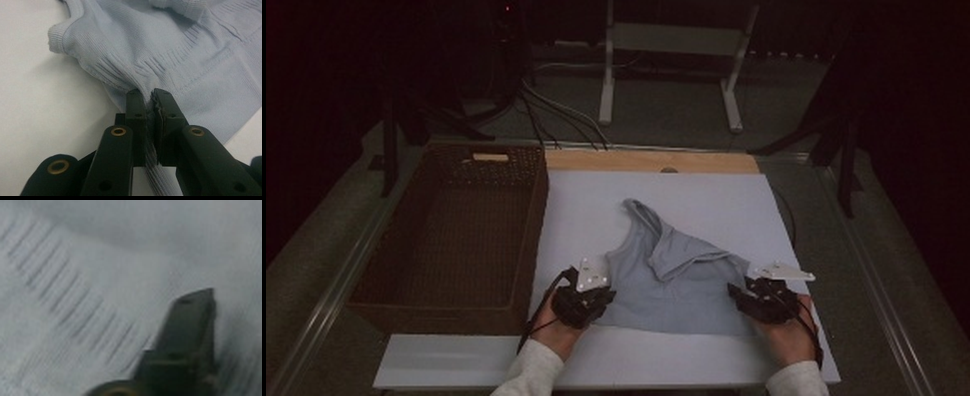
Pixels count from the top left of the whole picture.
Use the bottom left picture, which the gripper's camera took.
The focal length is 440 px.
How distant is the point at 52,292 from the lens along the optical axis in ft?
0.504

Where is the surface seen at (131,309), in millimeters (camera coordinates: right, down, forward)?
(1, 3, 142)

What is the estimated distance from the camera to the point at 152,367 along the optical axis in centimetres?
7.4

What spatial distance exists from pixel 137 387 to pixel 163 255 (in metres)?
0.088

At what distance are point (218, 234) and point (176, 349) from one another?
8.3 centimetres

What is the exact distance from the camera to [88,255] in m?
0.163

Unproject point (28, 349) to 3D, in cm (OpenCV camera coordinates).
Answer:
(-2.9, 1.5, 14.0)

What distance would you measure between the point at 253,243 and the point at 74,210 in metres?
0.073

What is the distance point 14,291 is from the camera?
15.9 cm

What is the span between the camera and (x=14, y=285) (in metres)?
0.161

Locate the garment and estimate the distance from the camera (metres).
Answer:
(16,214), 0.182 metres

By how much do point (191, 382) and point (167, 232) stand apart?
9.7 cm

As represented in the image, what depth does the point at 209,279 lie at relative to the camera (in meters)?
0.141

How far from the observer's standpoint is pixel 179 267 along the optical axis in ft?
0.492

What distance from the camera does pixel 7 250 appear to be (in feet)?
0.569
